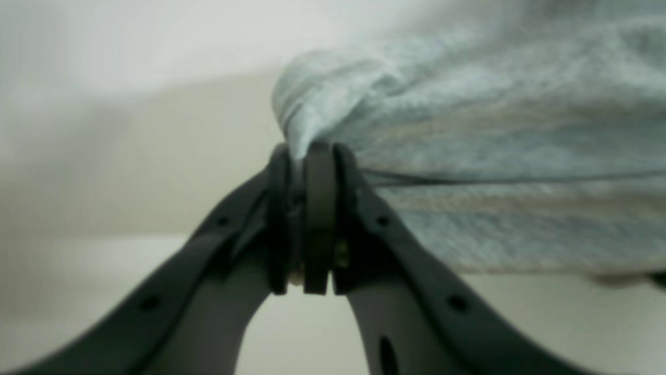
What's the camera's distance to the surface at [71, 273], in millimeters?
The surface at [71, 273] lies at roughly 207 millimeters from the camera.

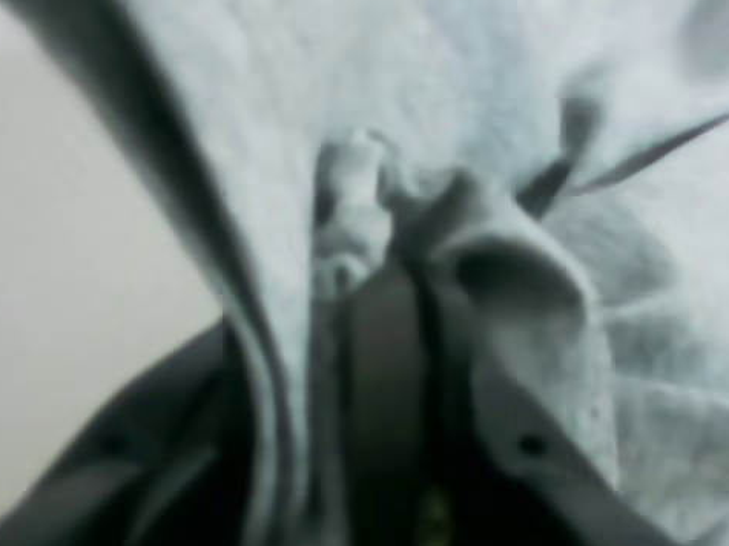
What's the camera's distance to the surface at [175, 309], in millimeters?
The surface at [175, 309] lies at roughly 190 millimeters from the camera.

